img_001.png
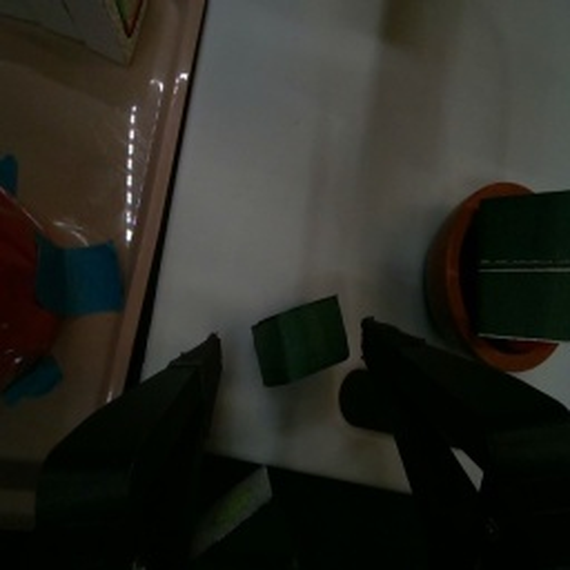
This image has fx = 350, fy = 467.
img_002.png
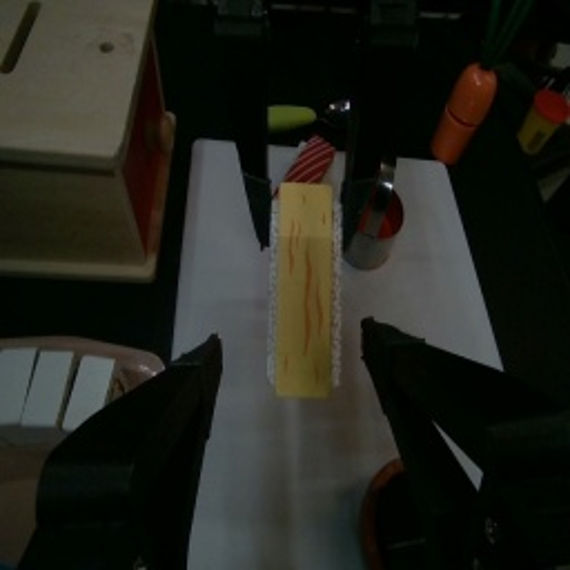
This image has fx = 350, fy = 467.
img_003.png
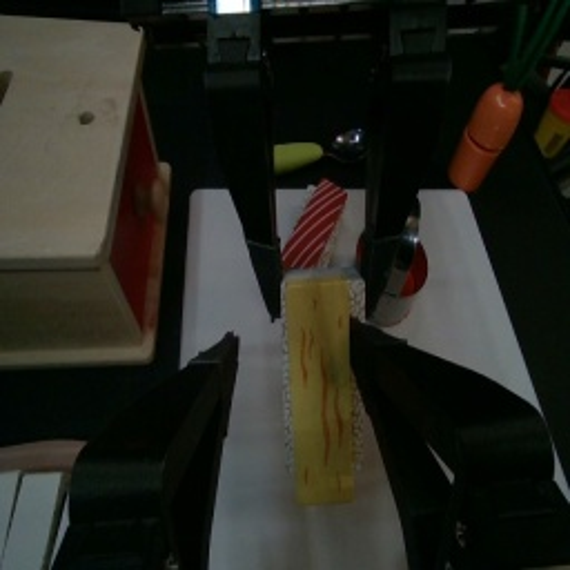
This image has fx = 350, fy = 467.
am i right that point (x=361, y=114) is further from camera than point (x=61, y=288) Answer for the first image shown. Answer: yep
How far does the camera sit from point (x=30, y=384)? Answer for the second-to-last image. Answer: 21.6 cm
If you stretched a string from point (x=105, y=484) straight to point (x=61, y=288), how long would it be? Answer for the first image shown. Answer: 12.5 cm
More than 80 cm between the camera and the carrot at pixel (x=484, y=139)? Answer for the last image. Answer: nope
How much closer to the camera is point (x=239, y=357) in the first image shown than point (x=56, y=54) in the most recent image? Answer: 5.3 cm
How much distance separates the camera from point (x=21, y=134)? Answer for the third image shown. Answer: 20.7 cm
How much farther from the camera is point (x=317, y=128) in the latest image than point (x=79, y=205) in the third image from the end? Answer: 21.2 cm
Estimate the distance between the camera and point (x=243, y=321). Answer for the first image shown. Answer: 18.6 cm
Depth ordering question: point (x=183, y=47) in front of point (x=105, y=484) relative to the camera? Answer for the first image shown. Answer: nope
